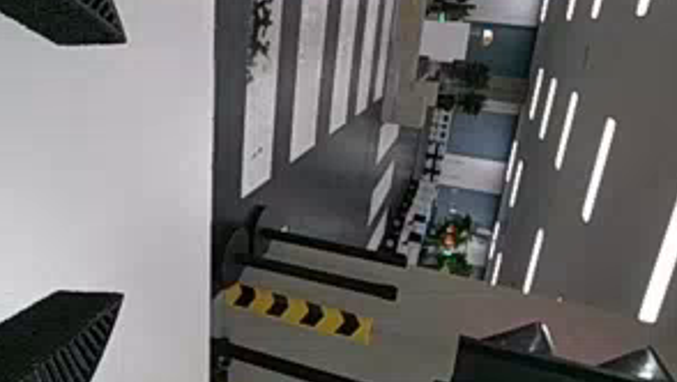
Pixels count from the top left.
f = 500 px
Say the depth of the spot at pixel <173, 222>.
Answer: I'd say 582 mm.
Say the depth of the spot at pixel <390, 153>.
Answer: I'd say 8202 mm.
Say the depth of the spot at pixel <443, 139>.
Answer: I'd say 14228 mm.
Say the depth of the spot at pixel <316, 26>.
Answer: I'd say 3317 mm.
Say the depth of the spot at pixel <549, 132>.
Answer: I'd say 9685 mm.
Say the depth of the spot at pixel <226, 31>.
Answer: I'd say 2137 mm.
